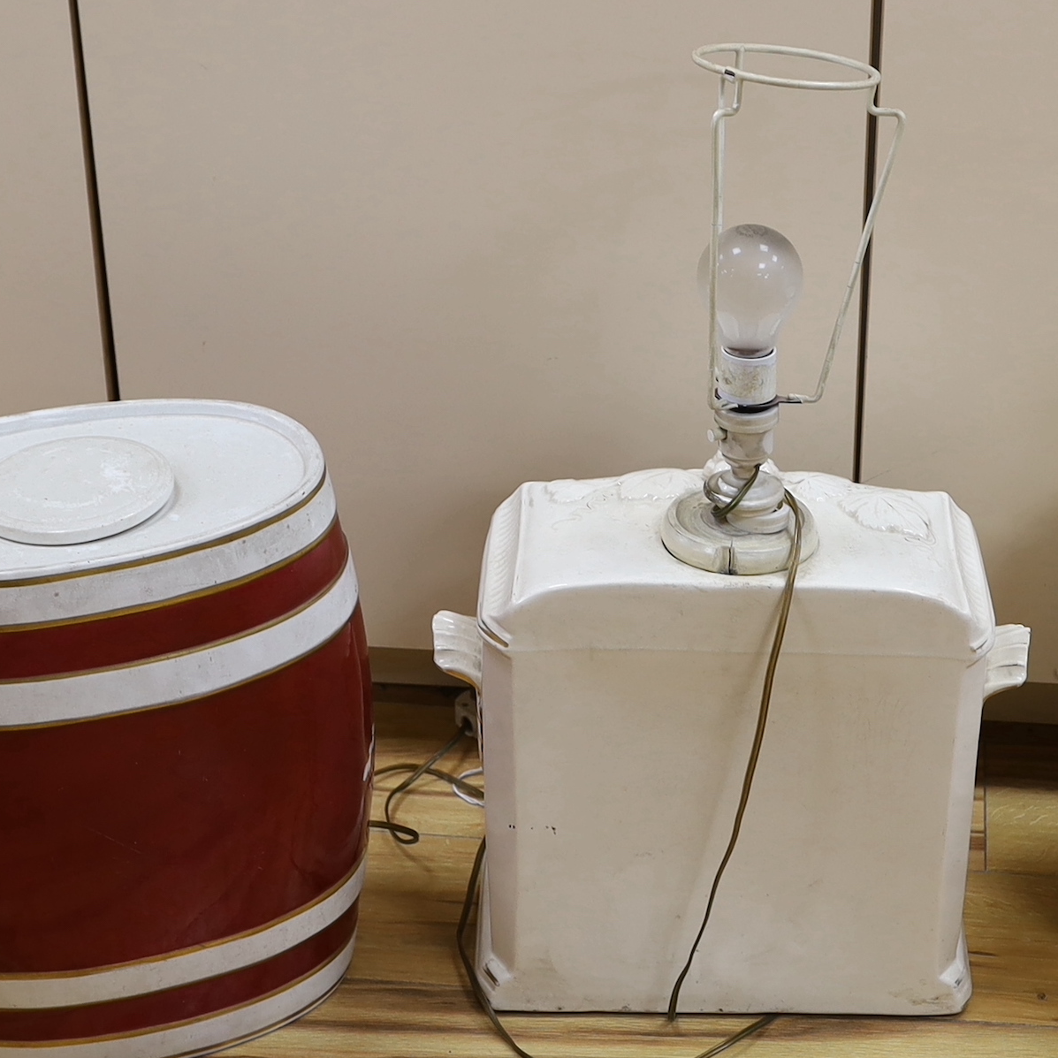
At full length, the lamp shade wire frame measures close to 17 cm.
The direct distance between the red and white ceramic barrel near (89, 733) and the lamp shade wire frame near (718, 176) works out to 39 cm.
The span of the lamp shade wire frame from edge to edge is 9 cm.
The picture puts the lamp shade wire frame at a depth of 122 cm.
